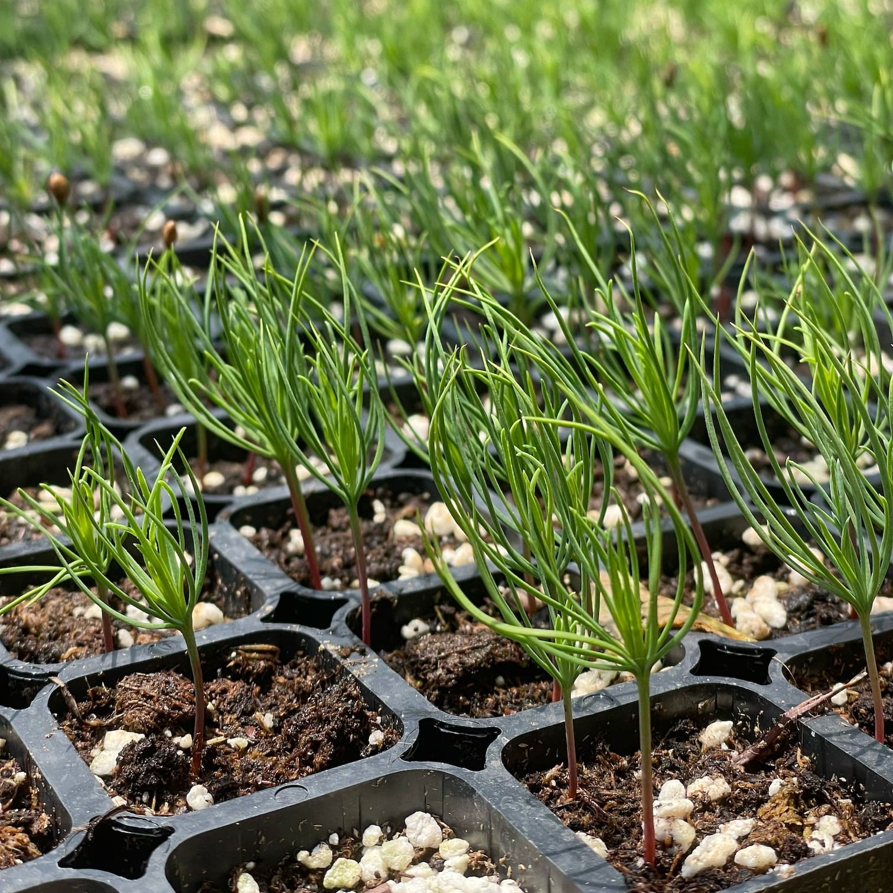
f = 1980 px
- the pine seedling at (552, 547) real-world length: 2.7 in.
